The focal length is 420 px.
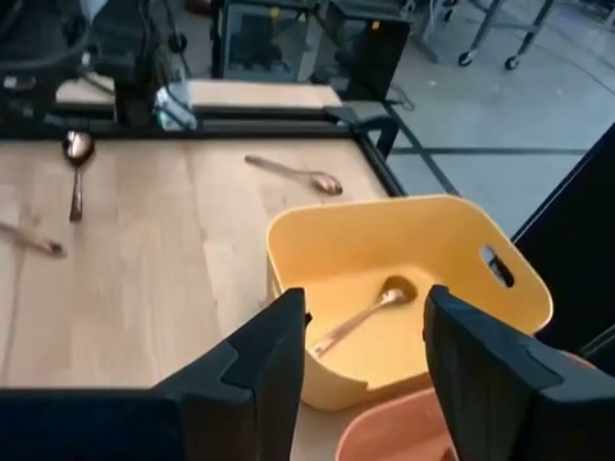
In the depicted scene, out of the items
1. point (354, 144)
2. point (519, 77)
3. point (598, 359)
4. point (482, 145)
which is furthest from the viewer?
point (519, 77)

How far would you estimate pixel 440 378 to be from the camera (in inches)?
3.48

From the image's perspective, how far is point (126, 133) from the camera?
0.62 metres

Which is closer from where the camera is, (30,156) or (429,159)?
(30,156)

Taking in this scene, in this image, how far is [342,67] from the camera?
254.7 cm

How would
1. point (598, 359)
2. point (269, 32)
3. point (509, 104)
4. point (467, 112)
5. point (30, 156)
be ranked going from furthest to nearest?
point (509, 104) > point (467, 112) > point (269, 32) > point (598, 359) > point (30, 156)

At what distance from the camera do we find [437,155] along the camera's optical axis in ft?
7.89

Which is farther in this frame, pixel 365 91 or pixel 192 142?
pixel 365 91

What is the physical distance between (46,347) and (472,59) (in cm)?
404.2

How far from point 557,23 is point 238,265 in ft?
20.33

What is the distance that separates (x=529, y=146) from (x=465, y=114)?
48.4cm

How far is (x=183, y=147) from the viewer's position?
25.29 inches

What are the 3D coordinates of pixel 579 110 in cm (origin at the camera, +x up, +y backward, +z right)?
(101.7, -340.9, 231.4)

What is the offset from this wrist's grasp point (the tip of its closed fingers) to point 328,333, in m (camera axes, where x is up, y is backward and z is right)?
(-0.097, -0.356, 0.010)

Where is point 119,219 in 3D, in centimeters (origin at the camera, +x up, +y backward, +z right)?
(1.3, -52.0, -23.2)

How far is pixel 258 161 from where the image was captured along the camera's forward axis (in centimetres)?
65.4

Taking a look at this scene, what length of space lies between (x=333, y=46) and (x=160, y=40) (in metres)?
2.19

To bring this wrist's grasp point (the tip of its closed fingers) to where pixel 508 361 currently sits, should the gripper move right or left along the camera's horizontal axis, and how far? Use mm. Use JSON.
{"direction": "right", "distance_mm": 18}

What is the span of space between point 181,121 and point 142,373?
398 mm

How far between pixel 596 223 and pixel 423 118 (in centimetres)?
153.5

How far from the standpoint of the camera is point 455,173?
91.21 inches

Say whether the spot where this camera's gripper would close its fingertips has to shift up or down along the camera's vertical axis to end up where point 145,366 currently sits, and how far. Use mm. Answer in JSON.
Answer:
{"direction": "down", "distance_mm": 113}

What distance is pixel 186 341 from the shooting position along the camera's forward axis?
16.90 inches

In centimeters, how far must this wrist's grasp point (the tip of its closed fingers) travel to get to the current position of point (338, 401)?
29.3

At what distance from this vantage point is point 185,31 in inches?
111.72

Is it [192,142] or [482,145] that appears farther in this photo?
[482,145]

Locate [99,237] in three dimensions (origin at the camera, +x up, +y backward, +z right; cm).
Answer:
(-0.9, -49.5, -24.6)
